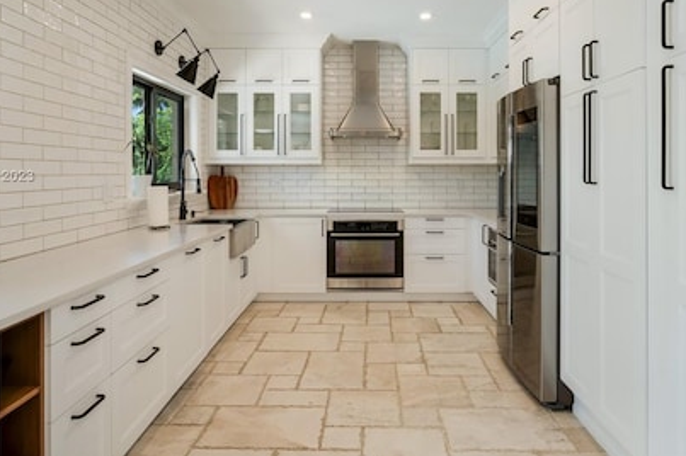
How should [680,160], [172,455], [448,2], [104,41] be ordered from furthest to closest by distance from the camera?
[448,2] → [104,41] → [172,455] → [680,160]

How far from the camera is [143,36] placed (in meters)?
3.13

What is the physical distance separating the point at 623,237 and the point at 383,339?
2093 millimetres

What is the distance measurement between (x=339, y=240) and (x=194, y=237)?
74.4 inches

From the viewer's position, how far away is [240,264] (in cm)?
391

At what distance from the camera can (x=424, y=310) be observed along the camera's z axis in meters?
4.24

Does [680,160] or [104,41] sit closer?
[680,160]

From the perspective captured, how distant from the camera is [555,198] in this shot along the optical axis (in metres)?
2.29

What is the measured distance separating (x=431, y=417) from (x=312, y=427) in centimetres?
61

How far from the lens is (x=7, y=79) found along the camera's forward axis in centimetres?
196

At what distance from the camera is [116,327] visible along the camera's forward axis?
188 cm

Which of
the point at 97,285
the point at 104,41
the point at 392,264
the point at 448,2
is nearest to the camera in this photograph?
the point at 97,285

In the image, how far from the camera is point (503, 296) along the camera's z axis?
2.96 m

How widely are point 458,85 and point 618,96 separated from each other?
2911 millimetres

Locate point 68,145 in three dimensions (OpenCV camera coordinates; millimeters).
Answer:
(-1439, -446, 2395)

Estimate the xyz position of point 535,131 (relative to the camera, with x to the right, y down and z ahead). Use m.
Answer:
(1.04, -0.52, 2.34)

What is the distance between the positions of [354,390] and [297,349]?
2.43 feet

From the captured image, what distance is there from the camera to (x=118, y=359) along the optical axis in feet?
6.26

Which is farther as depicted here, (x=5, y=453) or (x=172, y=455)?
(x=172, y=455)

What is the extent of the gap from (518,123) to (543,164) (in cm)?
39

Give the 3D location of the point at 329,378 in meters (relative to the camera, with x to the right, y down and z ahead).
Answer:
(-0.08, 0.90, 2.88)

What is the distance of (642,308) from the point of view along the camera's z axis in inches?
66.2
